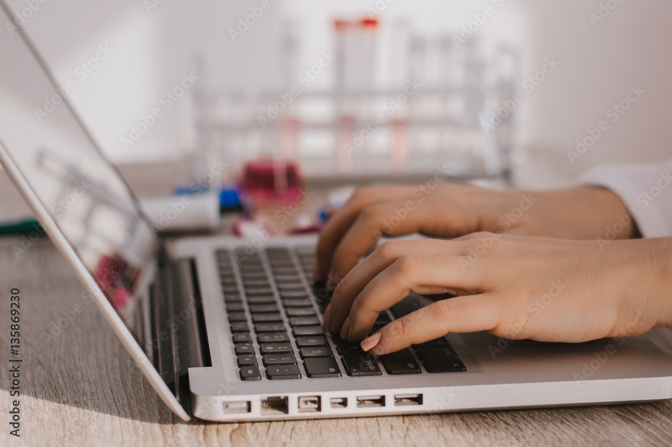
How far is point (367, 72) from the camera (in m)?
0.98
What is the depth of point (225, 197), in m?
0.88
